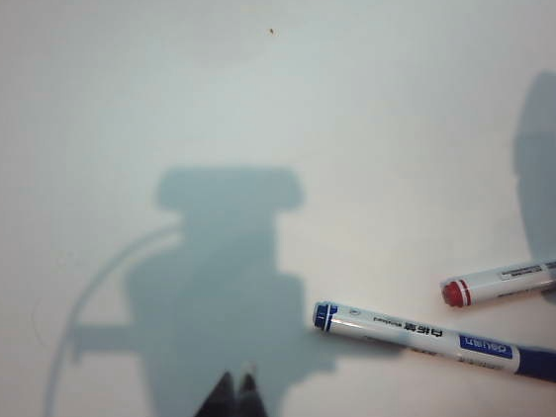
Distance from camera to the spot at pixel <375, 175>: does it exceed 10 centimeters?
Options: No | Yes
Yes
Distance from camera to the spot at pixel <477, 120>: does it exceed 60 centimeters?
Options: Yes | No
No
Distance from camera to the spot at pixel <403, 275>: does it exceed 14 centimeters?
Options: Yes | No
Yes
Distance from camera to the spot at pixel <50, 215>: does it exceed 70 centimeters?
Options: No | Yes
No
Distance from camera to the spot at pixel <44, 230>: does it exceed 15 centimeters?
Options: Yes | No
Yes
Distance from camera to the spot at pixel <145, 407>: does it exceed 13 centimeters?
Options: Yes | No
Yes
